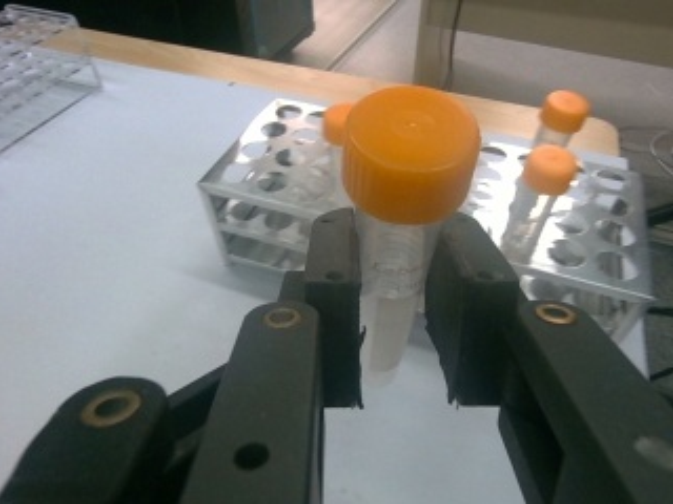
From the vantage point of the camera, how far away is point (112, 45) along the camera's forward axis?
623 millimetres

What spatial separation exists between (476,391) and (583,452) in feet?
0.102

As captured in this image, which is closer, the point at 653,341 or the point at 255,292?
the point at 255,292

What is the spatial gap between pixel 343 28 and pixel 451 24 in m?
1.032

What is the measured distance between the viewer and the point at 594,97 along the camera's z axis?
6.008 ft

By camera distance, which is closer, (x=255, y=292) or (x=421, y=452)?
(x=421, y=452)

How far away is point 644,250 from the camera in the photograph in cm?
22.2

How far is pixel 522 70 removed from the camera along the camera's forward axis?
6.571 feet

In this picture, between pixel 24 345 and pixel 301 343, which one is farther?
pixel 24 345

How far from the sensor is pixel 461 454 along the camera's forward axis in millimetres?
228

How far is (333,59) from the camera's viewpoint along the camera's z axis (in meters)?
2.052

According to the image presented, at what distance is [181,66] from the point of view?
0.575 meters

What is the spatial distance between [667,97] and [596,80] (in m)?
0.288

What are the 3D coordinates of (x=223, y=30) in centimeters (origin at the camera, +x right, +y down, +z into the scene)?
(-37.5, -74.3, 154.3)

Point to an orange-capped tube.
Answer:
(400, 225)

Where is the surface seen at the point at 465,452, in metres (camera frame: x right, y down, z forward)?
(0.066, 0.102, 0.229)

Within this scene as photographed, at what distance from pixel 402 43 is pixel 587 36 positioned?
3.549 ft

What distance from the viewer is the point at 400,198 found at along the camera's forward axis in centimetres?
6.2
